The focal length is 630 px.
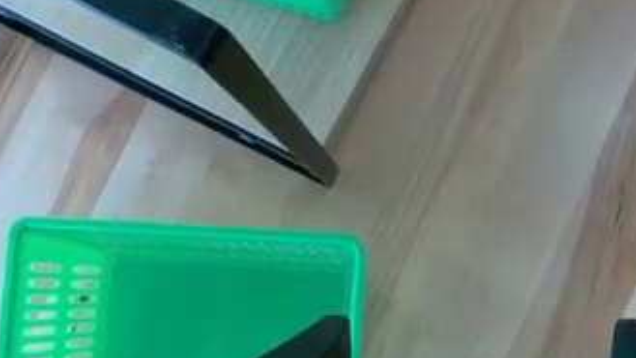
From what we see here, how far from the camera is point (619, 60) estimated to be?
30.4 cm

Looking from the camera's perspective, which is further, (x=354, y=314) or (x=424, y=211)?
(x=424, y=211)

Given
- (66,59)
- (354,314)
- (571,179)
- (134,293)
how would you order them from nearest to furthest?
(354,314) < (571,179) < (134,293) < (66,59)

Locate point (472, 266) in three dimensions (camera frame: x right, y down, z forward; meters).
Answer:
(0.077, 0.043, 0.302)

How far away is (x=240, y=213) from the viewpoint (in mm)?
331

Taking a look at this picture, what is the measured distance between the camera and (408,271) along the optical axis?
308 millimetres

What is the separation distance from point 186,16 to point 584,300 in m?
0.230

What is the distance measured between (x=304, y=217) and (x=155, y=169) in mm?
82

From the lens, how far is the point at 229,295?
0.322 meters

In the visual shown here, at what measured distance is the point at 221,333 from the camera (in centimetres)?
32.1

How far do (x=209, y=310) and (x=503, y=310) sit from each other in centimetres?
14.7

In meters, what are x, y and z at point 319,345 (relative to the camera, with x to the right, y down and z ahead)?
(0.000, 0.025, 0.092)

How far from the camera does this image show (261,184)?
0.331 metres

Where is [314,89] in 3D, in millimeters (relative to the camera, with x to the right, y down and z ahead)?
(-1, -39, 286)

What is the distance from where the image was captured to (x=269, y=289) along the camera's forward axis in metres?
0.319

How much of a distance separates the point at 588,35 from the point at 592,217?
9.4cm

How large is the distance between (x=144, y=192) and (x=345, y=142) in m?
0.106

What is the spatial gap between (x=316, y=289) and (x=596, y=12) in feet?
0.661

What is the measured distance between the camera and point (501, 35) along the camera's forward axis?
1.047 ft

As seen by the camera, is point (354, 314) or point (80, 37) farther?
point (80, 37)

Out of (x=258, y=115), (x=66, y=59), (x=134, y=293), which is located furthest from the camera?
(x=66, y=59)

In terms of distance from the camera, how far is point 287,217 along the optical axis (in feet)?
1.070
